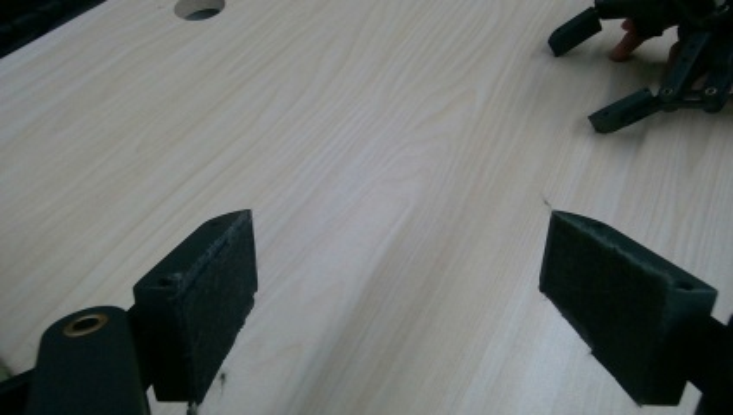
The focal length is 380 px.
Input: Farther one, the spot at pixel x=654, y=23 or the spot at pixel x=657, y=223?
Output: the spot at pixel x=654, y=23
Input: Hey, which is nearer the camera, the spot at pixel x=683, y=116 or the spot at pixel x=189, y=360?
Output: the spot at pixel x=189, y=360
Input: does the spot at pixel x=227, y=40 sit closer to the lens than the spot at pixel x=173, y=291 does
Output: no
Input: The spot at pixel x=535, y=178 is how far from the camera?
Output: 26.8 centimetres
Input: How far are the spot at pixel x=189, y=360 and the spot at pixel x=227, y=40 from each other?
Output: 34.4 centimetres
